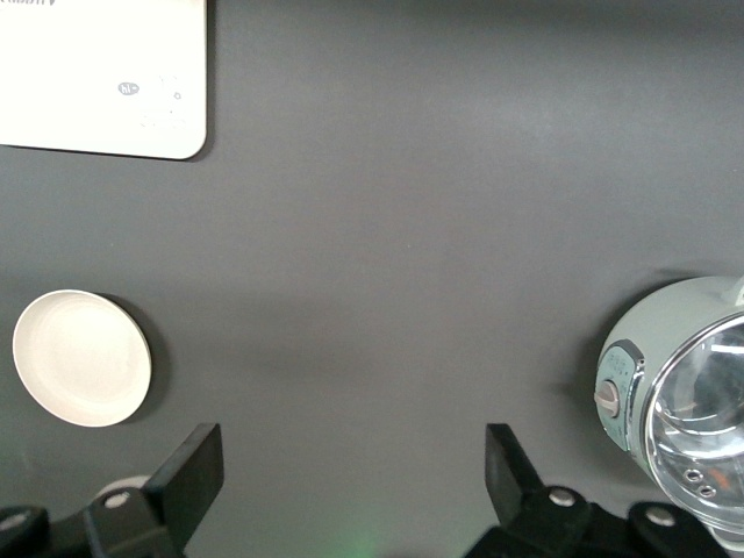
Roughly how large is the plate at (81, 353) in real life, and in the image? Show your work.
Physical size ≈ 19.2 cm
Opposite edges: (14, 358), (149, 358)
Size in pixels = 149 − 14 = 135 px
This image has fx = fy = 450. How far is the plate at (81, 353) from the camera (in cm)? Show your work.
Depth = focal length × physical size ÷ size in pixels = 450 × 19.2 ÷ 135 = 64.0 cm
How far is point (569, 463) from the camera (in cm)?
60.9
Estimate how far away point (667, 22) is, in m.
0.490
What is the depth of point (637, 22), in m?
0.492
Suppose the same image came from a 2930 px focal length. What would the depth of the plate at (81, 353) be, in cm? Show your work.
Depth = focal length × physical size ÷ size in pixels = 2930 × 19.2 ÷ 135 = 416.7 cm
